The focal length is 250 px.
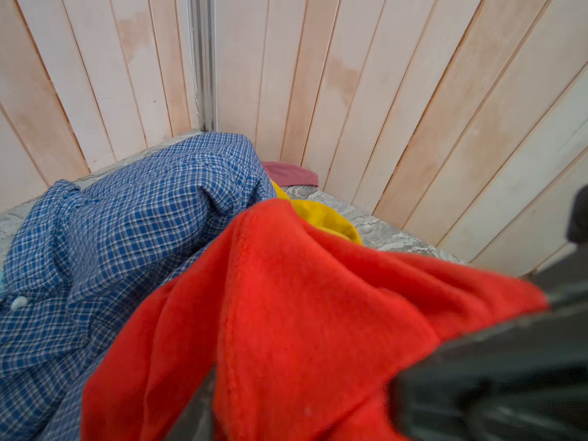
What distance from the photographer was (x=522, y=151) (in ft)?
1.30

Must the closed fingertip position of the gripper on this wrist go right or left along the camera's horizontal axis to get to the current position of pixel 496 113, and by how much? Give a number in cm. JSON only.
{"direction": "right", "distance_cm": 30.3}

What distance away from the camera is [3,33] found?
0.920ft

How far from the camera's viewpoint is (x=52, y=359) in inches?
5.96

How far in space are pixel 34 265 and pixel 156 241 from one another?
0.11 metres

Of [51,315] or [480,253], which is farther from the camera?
[480,253]

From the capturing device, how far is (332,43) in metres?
0.43

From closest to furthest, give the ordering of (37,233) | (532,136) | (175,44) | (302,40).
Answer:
(37,233), (532,136), (302,40), (175,44)

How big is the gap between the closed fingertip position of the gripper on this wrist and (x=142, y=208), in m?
0.13

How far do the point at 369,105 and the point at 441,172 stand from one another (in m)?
0.17

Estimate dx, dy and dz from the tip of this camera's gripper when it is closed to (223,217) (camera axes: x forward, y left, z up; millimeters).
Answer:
(95, 48, 55)

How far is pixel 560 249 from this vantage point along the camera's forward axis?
0.44 meters

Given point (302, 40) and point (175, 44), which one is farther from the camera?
point (175, 44)

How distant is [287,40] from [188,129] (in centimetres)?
29.3

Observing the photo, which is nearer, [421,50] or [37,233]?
[37,233]

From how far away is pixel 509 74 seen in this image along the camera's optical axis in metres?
0.36

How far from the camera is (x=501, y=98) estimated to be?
37.8 centimetres

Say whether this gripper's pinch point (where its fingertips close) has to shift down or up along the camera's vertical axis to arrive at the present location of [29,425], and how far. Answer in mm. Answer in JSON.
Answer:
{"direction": "down", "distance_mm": 65}

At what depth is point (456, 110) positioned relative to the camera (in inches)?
15.99

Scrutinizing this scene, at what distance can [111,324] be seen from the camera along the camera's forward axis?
15.9 centimetres

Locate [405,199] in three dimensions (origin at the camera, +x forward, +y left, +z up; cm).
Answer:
(51.0, -22.1, 3.9)

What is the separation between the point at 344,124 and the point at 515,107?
0.25 metres

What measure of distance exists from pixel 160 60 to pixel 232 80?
142 millimetres

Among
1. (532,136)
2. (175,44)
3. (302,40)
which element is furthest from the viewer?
(175,44)

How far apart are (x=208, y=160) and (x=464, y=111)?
40.2cm

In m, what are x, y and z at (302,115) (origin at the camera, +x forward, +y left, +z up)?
(0.516, -0.016, 0.200)

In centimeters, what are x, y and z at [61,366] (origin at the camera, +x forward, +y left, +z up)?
(15.0, 15.3, -8.9)
